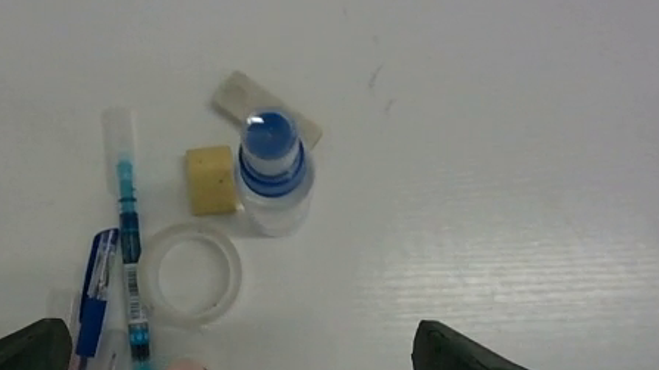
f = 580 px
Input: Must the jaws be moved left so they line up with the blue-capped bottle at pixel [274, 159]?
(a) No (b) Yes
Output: a
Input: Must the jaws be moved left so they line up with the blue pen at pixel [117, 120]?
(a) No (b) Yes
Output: b
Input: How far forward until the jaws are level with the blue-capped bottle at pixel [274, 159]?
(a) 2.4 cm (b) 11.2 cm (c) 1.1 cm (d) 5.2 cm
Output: d
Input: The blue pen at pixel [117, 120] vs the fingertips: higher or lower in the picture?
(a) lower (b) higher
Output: b
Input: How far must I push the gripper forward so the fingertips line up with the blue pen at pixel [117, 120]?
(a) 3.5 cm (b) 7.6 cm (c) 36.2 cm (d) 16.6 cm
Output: d
